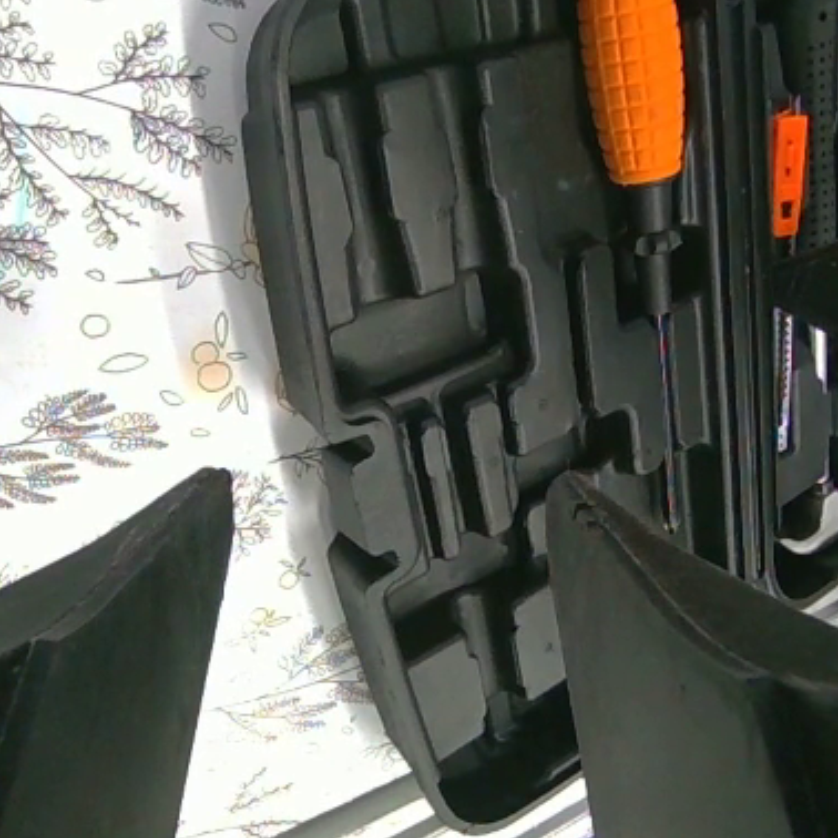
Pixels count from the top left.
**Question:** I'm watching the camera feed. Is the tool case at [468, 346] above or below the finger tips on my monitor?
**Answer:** above

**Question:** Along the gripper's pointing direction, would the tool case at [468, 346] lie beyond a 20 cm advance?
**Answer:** no

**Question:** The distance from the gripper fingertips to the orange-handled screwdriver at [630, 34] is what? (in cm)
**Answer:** roughly 14.7 cm

